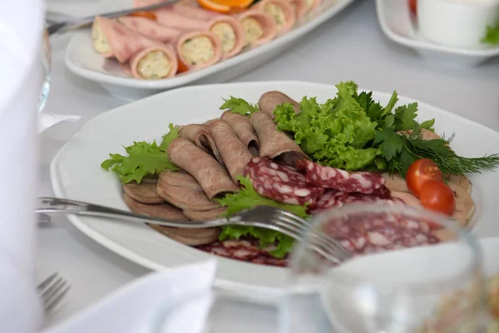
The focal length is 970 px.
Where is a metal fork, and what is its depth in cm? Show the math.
Position in the image: (243, 217)
Edges: (41, 202), (350, 255)
Size in pixels = sqrt((350 - 41)**2 + (255 - 202)**2) = 314 px
Physical size ~ 18.4 cm
Distance from the camera = focal length * physical size / size in pixels = 970 * 18.4 / 314 = 56.8 cm
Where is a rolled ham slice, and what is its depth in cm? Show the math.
Position in the image: (200, 167)
Edges: (170, 142), (235, 191)
Size in pixels = sqrt((235 - 170)**2 + (191 - 142)**2) = 81 px
Physical size ~ 5.4 cm
Distance from the camera = focal length * physical size / size in pixels = 970 * 5.4 / 81 = 64.7 cm
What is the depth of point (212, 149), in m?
0.676
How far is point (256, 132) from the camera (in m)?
0.698
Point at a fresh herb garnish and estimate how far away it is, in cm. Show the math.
Position in the image: (142, 159)
Edges: (104, 169), (177, 136)
Size in pixels = sqrt((177 - 104)**2 + (169 - 136)**2) = 80 px
Physical size ~ 5.5 cm
Distance from the camera = focal length * physical size / size in pixels = 970 * 5.5 / 80 = 66.7 cm
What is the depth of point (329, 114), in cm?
68.1
